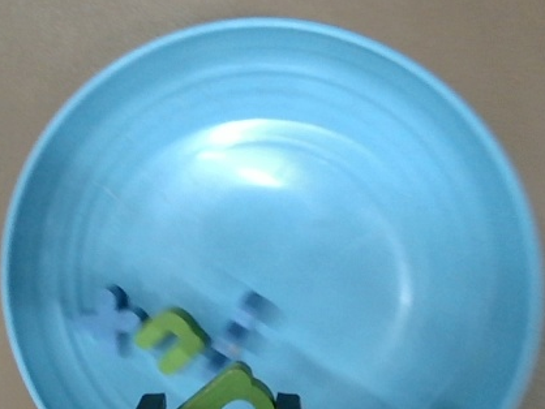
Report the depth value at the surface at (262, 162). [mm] 198 mm.
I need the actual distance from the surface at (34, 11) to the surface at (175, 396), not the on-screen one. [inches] 6.7 in.
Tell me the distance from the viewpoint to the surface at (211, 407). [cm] 14.1 cm.
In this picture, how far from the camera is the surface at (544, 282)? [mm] 197 mm.
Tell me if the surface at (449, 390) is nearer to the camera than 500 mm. Yes.
